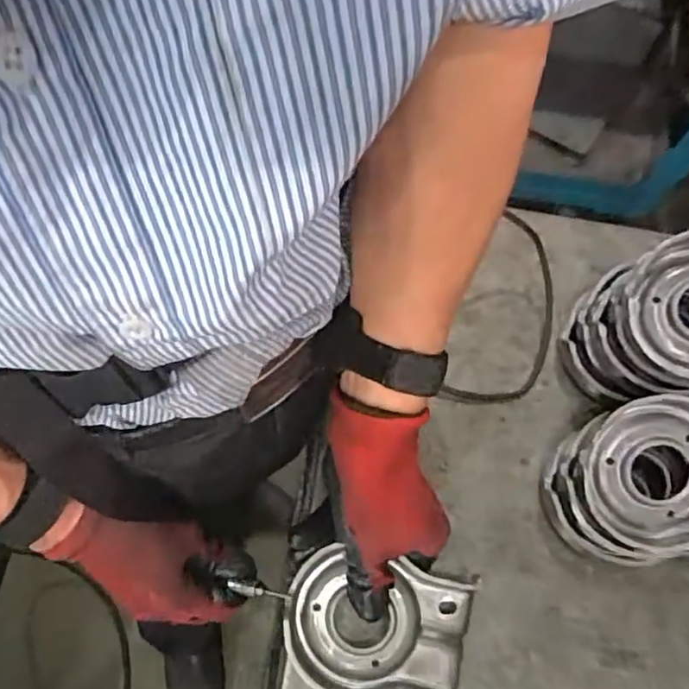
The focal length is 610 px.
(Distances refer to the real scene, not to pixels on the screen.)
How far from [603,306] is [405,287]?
23.9cm

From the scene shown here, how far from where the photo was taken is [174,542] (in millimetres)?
378

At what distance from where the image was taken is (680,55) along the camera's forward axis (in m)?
1.682

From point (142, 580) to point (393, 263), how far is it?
24.5 centimetres

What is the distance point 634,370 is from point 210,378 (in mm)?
322

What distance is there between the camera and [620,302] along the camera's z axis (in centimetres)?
48.1

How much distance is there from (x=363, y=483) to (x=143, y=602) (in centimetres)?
16.2

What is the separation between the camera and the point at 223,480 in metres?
0.417

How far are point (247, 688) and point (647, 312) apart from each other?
0.944 metres

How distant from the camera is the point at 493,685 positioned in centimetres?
41.1

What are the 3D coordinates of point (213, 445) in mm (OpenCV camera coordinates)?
(-82, 65, 363)

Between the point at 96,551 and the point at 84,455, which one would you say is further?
the point at 96,551

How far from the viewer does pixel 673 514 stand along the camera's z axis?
1.465ft

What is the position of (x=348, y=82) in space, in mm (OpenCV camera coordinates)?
(-1, -70, 180)

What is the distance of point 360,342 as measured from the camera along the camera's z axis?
33.8cm

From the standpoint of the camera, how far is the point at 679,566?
1.525ft

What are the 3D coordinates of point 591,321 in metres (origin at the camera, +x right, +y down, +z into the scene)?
(0.180, -0.011, 0.496)

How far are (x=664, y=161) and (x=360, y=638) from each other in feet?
4.086

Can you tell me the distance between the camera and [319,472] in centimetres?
45.6
